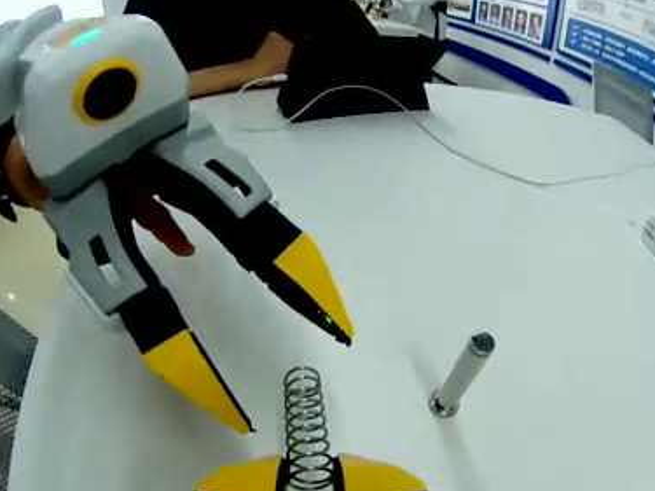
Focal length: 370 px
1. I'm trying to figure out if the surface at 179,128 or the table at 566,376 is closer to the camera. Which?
The surface at 179,128.
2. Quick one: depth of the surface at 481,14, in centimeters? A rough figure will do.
About 283 cm.
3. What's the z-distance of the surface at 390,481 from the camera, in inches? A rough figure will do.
About 3 in.
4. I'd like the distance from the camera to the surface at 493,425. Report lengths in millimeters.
About 164 mm.
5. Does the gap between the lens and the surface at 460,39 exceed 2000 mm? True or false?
True.
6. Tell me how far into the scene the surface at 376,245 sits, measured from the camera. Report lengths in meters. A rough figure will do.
About 0.27 m.
